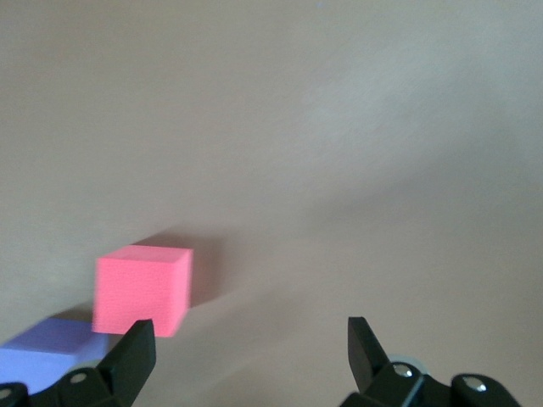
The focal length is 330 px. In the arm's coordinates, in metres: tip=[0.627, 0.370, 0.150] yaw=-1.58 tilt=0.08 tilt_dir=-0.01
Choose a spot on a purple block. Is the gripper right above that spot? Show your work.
Purple block: pixel (36, 358)
Where the gripper would land: (261, 260)
Offset right in the image ≈ -0.174 m
Offset up in the image ≈ -0.061 m
Image right, in the arm's axes = (cos(yaw), sin(yaw)) = (cos(-1.58), sin(-1.58)) = (-0.009, -1.000)
Image up, in the arm's axes = (-sin(yaw), cos(yaw)) = (1.000, -0.009)
Move = offset right × image right + offset up × image up = -0.174 × (-0.009, -1.000) + (-0.061) × (1.000, -0.009) = (-0.059, 0.175) m
Goal = tip + move = (0.627, 0.370) + (-0.059, 0.175) = (0.568, 0.545) m
Distance to move = √((-0.059)² + 0.175²) = 0.185 m
Lined up (within 0.02 m)? 0.185 ≥ 0.02, so no
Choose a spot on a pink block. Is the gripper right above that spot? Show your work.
Pink block: pixel (142, 280)
Where the gripper would land: (261, 260)
Offset right in the image ≈ -0.091 m
Offset up in the image ≈ -0.001 m
Image right, in the arm's axes = (cos(yaw), sin(yaw)) = (cos(-1.58), sin(-1.58)) = (-0.009, -1.000)
Image up, in the arm's axes = (-sin(yaw), cos(yaw)) = (1.000, -0.009)
Move = offset right × image right + offset up × image up = -0.091 × (-0.009, -1.000) + (-0.001) × (1.000, -0.009) = (0.000, 0.091) m
Goal = tip + move = (0.627, 0.370) + (0.000, 0.091) = (0.627, 0.461) m
Distance to move = √(0.000² + 0.091²) = 0.091 m
Lined up (within 0.02 m)? 0.091 ≥ 0.02, so no
